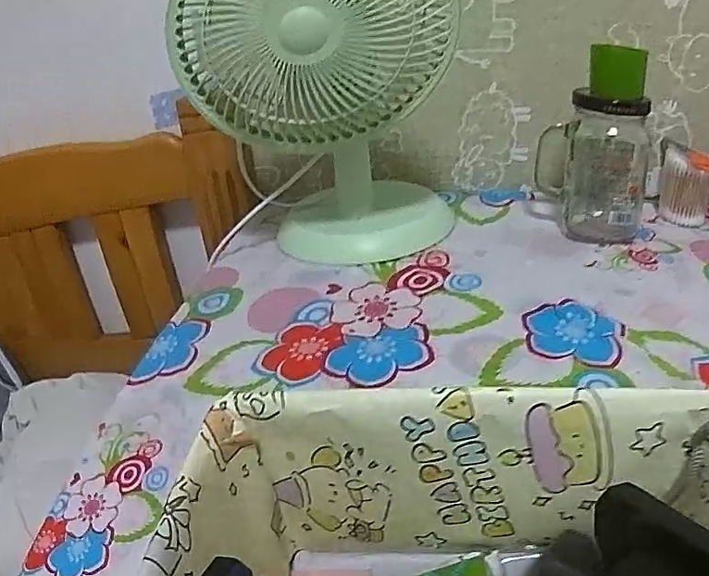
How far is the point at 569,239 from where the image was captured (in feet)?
1.70

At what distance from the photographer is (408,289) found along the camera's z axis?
462 mm

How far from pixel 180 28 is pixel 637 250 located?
44.2cm

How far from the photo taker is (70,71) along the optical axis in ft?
2.11

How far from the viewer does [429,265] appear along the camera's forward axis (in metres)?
0.50

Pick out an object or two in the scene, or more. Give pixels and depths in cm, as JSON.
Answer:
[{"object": "green desk fan", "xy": [319, 37], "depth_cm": 37.5}, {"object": "green cap", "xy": [618, 72], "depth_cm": 43.9}, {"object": "yellow cartoon-print fabric box", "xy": [457, 456], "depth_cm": 19.8}]

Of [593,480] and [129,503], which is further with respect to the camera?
[129,503]

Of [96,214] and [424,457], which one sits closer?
[424,457]

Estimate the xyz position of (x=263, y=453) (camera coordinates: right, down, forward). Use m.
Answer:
(-0.037, 0.062, 0.213)

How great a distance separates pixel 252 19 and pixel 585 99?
0.932 ft

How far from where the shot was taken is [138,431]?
1.154 feet

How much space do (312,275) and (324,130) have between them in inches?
5.14

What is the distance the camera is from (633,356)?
35.1 cm

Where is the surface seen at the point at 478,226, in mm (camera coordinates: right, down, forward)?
(121, -63, 559)

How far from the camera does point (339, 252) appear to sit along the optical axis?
0.52 m

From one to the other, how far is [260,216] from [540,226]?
306 mm

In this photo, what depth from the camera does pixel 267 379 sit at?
380mm

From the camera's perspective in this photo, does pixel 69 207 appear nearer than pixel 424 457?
No
